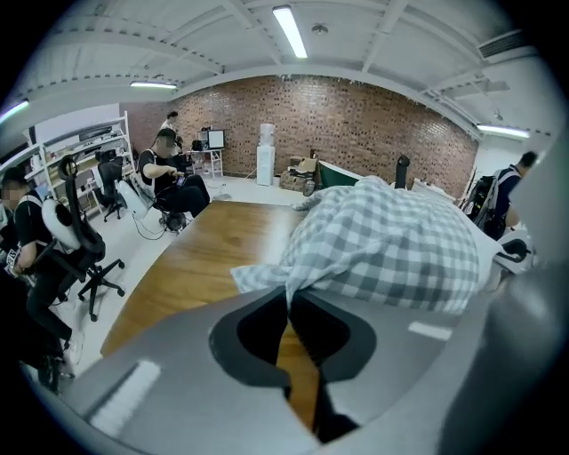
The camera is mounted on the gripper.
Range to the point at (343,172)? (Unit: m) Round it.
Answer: approx. 2.25 m
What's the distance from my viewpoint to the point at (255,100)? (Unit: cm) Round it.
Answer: approx. 237 cm
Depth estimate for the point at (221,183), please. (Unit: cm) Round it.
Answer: approx. 286 cm
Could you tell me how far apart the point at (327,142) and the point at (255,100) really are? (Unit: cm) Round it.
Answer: approx. 187 cm
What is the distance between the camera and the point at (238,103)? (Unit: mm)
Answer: approx. 2445 mm
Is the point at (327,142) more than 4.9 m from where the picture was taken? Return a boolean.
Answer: false
